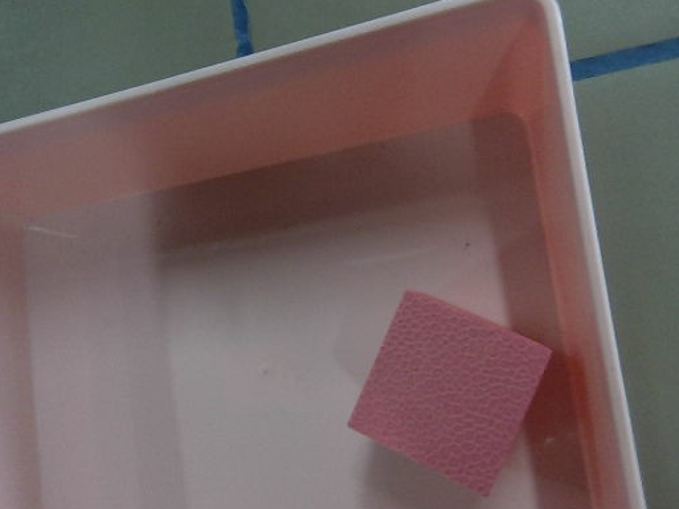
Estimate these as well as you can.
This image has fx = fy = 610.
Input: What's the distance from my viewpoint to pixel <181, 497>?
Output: I'd estimate 33.4 cm.
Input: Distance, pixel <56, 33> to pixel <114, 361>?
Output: Around 21.1 cm, point to point.
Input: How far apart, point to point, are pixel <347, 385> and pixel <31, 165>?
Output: Just about 19.0 cm.
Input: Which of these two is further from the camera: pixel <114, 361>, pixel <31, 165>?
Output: Pixel <114, 361> is the farther one.
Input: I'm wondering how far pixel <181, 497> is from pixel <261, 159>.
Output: About 18.9 cm, straight-line.
